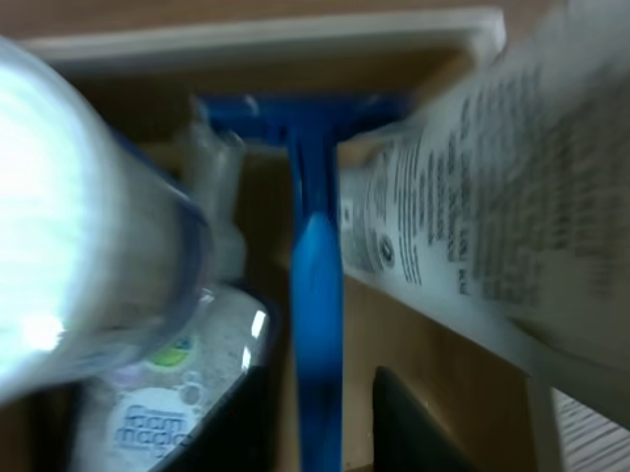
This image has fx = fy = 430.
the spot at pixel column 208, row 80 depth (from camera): 5.2 in
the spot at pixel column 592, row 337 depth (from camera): 2.1 in
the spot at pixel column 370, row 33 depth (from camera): 4.7 in
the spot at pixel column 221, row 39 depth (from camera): 4.5 in
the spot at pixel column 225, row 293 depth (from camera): 6.6 in
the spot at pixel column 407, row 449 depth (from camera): 2.4 in
